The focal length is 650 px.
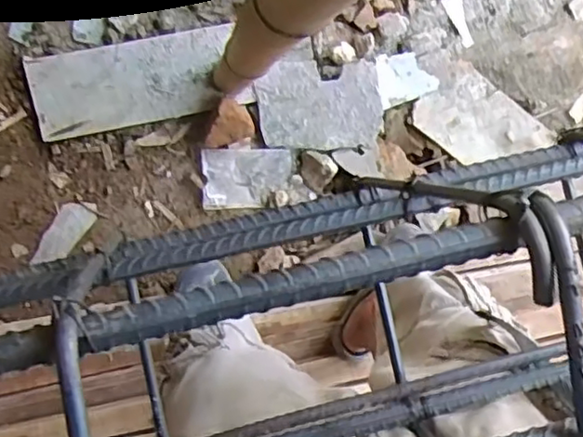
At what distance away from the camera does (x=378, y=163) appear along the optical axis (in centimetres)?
128.2

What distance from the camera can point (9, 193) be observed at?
122.2 centimetres

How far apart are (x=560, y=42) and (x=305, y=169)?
1.848ft

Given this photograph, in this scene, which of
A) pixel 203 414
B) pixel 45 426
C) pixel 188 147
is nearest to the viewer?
pixel 203 414

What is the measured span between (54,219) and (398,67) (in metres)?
0.730

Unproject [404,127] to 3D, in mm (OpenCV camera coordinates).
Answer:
(223, -178, 1285)

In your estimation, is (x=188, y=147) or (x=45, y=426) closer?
(x=45, y=426)

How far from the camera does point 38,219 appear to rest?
124.4 centimetres

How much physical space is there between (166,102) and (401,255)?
3.564 ft

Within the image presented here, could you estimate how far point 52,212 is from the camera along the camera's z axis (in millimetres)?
1251

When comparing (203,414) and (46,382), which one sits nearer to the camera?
(203,414)

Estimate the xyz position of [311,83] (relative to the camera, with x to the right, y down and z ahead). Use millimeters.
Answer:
(39, -262, 1258)

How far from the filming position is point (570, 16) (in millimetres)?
1303

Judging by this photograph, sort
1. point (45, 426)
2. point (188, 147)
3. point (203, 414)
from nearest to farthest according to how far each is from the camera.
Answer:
1. point (203, 414)
2. point (45, 426)
3. point (188, 147)

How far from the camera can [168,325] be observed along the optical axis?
0.216 m

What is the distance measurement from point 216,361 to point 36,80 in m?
0.854

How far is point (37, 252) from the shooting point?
1.246 m

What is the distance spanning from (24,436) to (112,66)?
0.692 m

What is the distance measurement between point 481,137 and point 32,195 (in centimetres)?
88.9

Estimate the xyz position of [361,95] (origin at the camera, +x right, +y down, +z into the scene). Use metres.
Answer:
(0.134, -0.238, 1.257)

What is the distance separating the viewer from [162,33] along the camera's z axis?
1.241 m

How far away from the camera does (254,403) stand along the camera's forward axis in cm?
48.2
